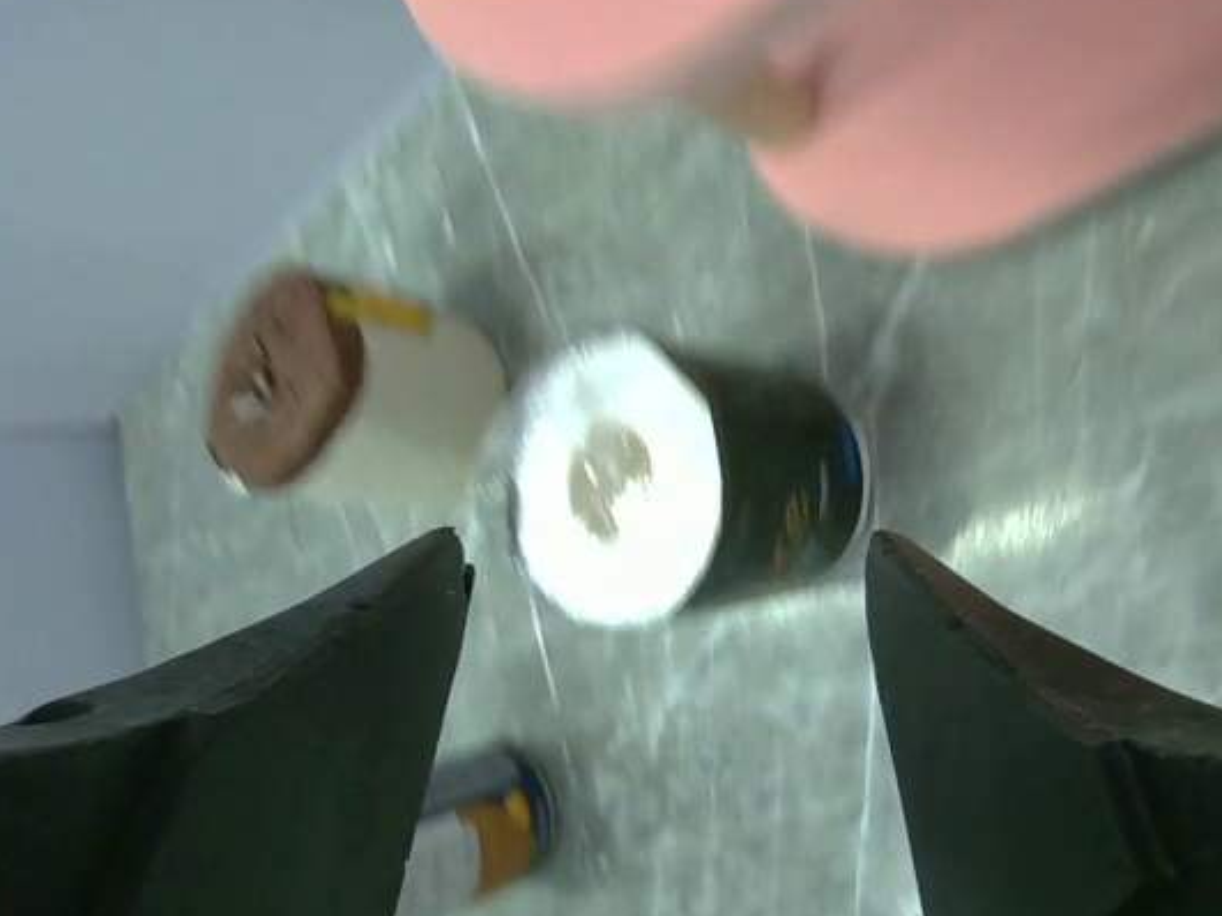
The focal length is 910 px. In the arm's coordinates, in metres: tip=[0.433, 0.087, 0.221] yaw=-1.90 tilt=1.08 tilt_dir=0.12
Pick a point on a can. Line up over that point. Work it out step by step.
Can: pixel (484, 836)
Where the gripper would land: (1071, 517)
Offset right in the picture ~ -0.252 m
Offset up in the picture ~ -0.155 m
Picture right, in the arm's axes = (cos(yaw), sin(yaw)) = (cos(-1.90), sin(-1.90)) = (-0.323, -0.946)
Picture up, in the arm's axes = (-sin(yaw), cos(yaw)) = (0.946, -0.323)
Move = offset right * picture right + offset up * picture up = -0.252 * (-0.323, -0.946) + (-0.155) * (0.946, -0.323) = (-0.065, 0.288) m
Target = tip + move = (0.433, 0.087) + (-0.065, 0.288) = (0.368, 0.375) m
Length of the move = sqrt((-0.065)**2 + 0.288**2) = 0.295 m
Lined up before moving (within 0.02 m)? 0.295 >= 0.02, so no
